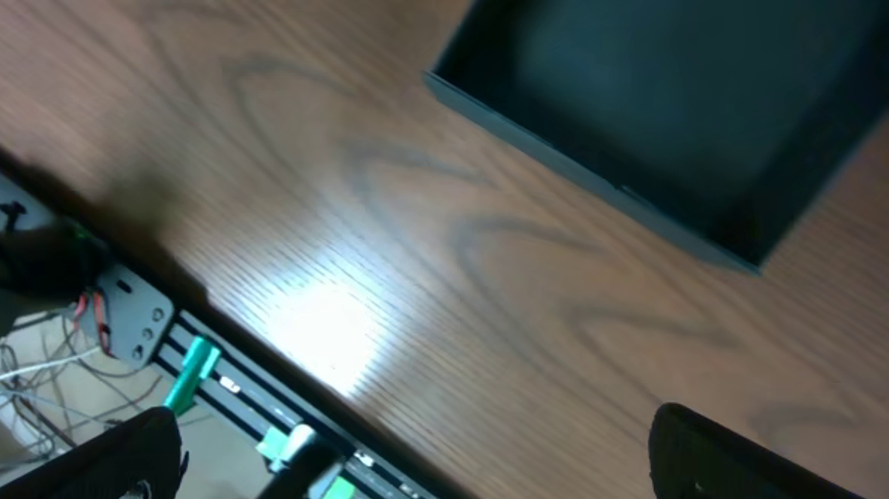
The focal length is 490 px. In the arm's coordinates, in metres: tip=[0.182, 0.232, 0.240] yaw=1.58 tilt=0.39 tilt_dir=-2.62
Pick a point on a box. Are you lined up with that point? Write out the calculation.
Box: pixel (699, 105)
Spot straight below the gripper: (480, 282)
Gap right in the picture ≈ 0.134 m
Gap up in the picture ≈ 0.118 m
Picture right, in the arm's axes = (cos(yaw), sin(yaw)) = (cos(1.58), sin(1.58)) = (-0.009, 1.000)
Picture up, in the arm's axes = (-sin(yaw), cos(yaw)) = (-1.000, -0.009)
Move = gap right · picture right + gap up · picture up = 0.134 · (-0.009, 1.000) + 0.118 · (-1.000, -0.009) = (-0.119, 0.133) m
Goal = tip + move = (0.182, 0.232) + (-0.119, 0.133) = (0.063, 0.365) m
Length of the move = √((-0.119)² + 0.133²) = 0.178 m
Lined up (within 0.02 m)? 0.178 ≥ 0.02, so no
